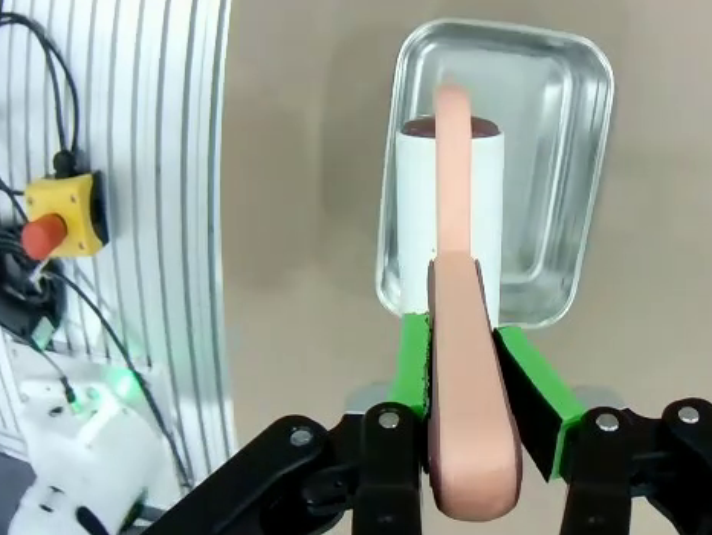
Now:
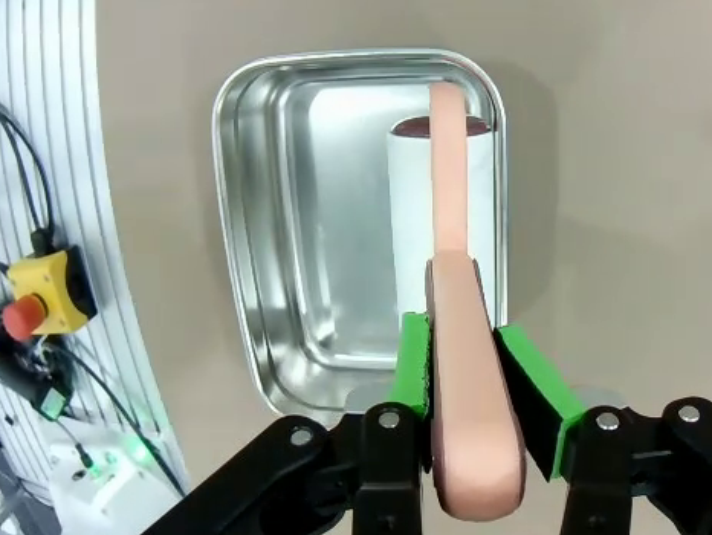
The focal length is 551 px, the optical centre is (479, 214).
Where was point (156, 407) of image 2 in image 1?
[155, 339]
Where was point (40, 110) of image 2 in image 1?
[84, 35]
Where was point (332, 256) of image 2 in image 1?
hidden
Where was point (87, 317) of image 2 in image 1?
[102, 244]
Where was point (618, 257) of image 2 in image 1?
[638, 211]
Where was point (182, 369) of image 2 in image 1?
[256, 282]
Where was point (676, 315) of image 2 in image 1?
[670, 260]
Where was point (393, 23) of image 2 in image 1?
[510, 17]
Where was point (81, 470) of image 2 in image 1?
[59, 406]
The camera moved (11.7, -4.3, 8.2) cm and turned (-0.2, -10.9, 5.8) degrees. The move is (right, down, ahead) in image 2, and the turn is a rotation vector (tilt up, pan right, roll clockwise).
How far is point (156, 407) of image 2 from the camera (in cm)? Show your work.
Match in image 1: (155, 339)
Lens distortion: too large to triangulate
Depth by eye ≈ 52.1 cm
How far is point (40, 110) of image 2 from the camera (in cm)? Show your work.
Match in image 1: (84, 35)
Lens distortion: too large to triangulate
Depth by eye ≈ 42.8 cm
